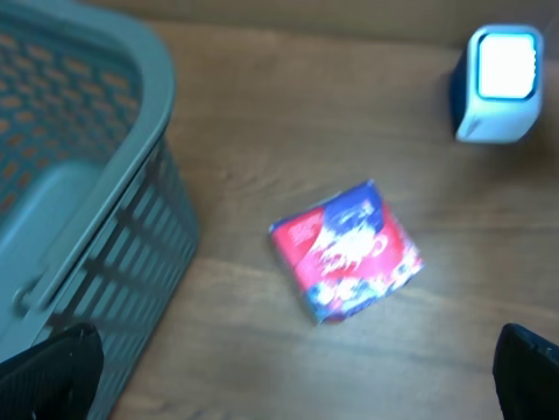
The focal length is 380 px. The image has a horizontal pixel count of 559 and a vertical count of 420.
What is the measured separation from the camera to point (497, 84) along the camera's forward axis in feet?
1.499

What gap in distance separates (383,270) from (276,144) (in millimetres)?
233

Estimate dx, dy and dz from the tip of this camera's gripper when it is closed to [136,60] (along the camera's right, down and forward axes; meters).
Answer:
(-0.089, -0.125, 0.137)

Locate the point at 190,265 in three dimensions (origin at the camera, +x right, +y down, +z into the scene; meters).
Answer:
(-0.110, 0.069, 0.473)

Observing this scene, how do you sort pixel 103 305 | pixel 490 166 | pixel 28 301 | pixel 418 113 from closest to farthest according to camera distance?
pixel 28 301
pixel 103 305
pixel 490 166
pixel 418 113

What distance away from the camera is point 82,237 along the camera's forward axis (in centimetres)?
19.2

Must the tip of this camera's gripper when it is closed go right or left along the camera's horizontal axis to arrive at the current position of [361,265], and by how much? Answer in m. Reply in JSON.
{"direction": "right", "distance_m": 0.085}

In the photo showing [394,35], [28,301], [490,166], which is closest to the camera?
[28,301]

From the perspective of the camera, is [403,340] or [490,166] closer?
[403,340]

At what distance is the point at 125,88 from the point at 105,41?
0.136ft

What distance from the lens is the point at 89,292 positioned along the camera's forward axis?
0.805 ft

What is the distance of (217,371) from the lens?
0.428 metres

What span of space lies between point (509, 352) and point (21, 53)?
385mm

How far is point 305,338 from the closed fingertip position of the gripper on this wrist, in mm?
359

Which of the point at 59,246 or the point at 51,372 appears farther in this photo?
the point at 59,246

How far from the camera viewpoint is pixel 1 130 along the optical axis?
0.419m

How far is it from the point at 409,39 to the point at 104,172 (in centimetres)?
53.1

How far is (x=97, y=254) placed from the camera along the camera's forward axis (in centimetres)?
23.7

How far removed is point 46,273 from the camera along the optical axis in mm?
187

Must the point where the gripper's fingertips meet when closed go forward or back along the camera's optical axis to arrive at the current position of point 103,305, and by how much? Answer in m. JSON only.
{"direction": "forward", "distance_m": 0.177}

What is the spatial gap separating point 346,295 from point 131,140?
26.6 centimetres

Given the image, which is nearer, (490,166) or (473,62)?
(473,62)

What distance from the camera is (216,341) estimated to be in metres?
0.440

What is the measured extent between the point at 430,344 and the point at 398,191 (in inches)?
7.48

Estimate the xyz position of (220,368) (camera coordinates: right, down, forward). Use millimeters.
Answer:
(-66, 178, 429)

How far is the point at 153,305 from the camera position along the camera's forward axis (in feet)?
1.230

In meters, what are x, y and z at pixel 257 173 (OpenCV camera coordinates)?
(-0.028, -0.049, 0.513)
